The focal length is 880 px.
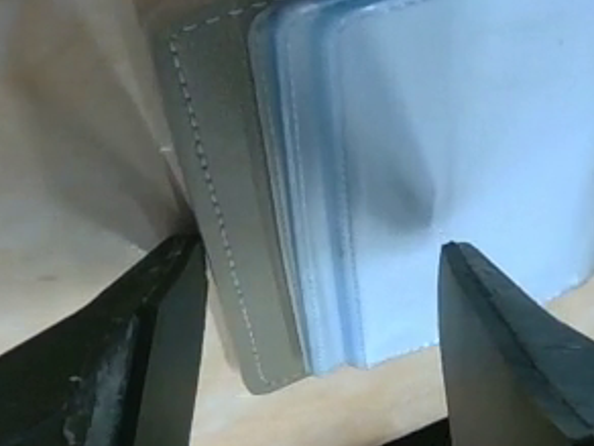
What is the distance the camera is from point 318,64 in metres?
0.119

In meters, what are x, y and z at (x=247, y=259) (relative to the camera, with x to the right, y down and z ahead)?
(-0.008, 0.006, 0.151)

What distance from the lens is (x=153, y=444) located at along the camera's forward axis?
0.109 meters

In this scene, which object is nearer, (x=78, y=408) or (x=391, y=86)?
(x=78, y=408)

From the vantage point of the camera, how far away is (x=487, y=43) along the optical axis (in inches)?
4.94

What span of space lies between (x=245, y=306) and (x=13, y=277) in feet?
0.137

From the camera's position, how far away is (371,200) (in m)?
0.144

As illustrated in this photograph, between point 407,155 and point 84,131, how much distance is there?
0.164ft

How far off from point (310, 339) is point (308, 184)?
1.72 inches

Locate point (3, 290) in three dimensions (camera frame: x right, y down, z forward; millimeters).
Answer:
(-47, 11, 143)

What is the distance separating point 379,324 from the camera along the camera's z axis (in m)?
0.173

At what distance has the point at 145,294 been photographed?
0.379 feet

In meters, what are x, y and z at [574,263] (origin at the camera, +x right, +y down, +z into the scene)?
(0.058, 0.008, 0.183)

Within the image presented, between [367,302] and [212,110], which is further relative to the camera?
[367,302]

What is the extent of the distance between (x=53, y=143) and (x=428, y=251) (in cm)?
7.1

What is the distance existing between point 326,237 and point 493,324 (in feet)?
0.156

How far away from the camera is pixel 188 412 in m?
0.136

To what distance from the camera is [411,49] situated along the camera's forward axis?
122mm

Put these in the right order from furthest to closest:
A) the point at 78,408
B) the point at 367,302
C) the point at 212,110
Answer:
the point at 367,302
the point at 212,110
the point at 78,408

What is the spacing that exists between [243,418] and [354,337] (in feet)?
0.151

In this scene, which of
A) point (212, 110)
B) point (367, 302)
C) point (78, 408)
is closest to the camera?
point (78, 408)

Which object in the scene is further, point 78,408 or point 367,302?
point 367,302

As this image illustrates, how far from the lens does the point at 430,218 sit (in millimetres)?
154
